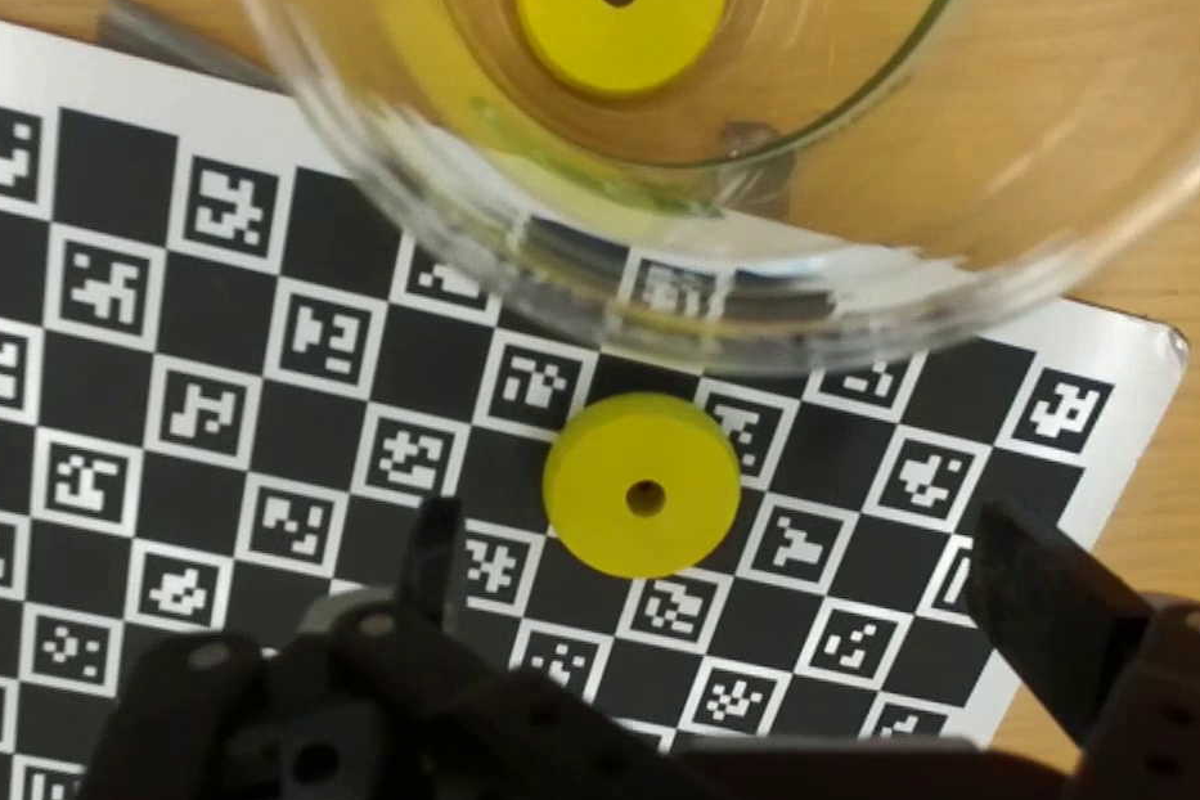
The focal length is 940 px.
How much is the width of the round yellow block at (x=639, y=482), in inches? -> 1.4in
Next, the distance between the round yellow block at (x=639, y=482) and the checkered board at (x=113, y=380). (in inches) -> 4.0in
